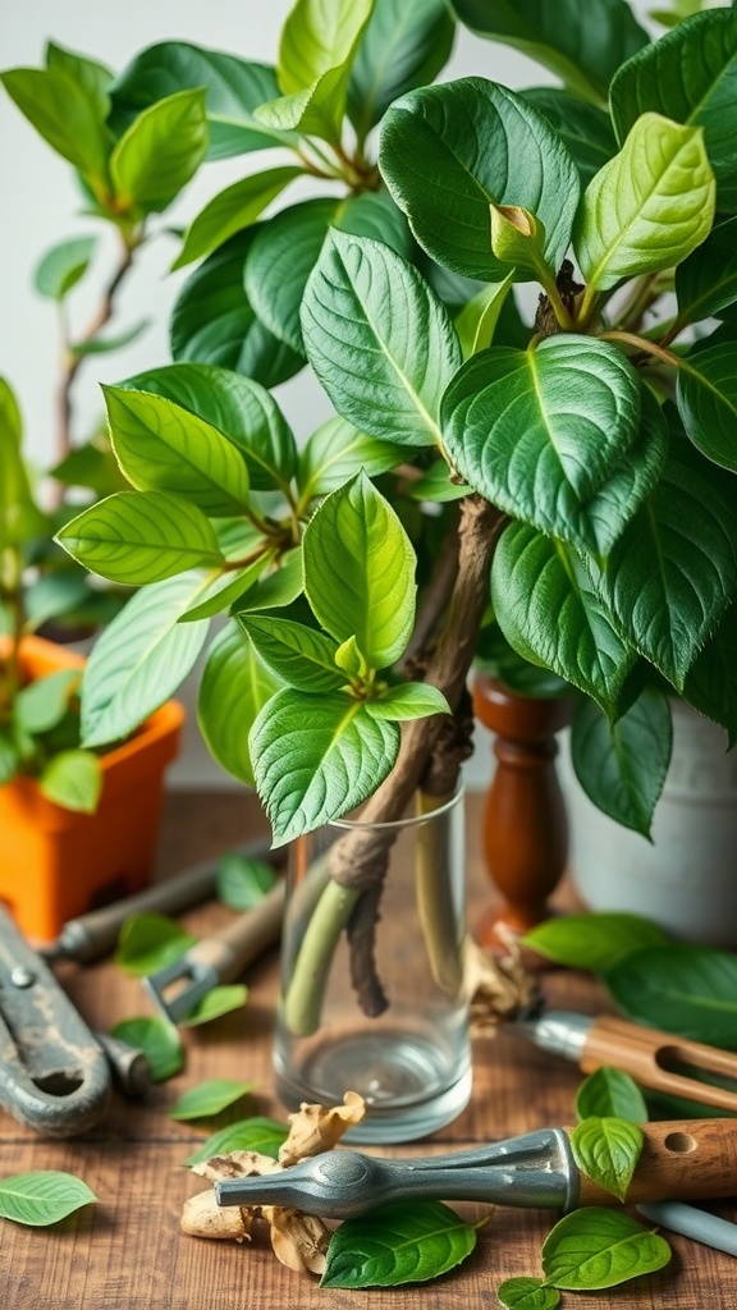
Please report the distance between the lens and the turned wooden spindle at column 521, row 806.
Roughly 114.3 centimetres.
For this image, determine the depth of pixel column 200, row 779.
That's 139.3 centimetres.
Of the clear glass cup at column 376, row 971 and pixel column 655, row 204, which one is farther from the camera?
The clear glass cup at column 376, row 971 is more distant.
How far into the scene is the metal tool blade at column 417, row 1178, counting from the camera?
Somewhere near 96.8 centimetres.
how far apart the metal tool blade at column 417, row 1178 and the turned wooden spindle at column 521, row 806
Somewhere around 23.1 centimetres.
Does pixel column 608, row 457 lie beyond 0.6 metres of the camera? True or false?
true
